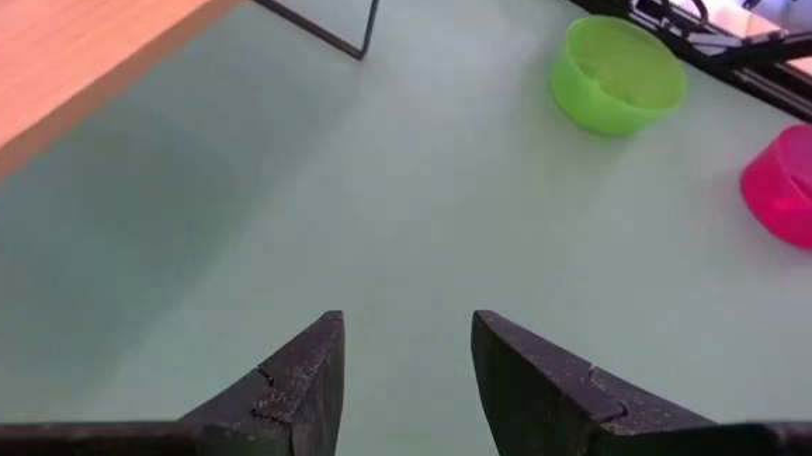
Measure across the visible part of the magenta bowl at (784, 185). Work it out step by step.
Actual size ~ 9.0 cm
Edge pixels: (776, 136), (776, 236)
Size in the image = 236 - 136 = 100 px
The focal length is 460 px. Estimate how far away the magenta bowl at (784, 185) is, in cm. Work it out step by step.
Distance from the camera = focal length * actual size / size in the image = 460 * 9.0 / 100 = 41.4 cm
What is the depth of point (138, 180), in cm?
31.5
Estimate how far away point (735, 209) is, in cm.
41.4
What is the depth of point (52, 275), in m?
0.28
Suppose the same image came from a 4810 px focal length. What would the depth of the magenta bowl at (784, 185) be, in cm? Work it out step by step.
Distance from the camera = focal length * actual size / size in the image = 4810 * 9.0 / 100 = 432.9 cm
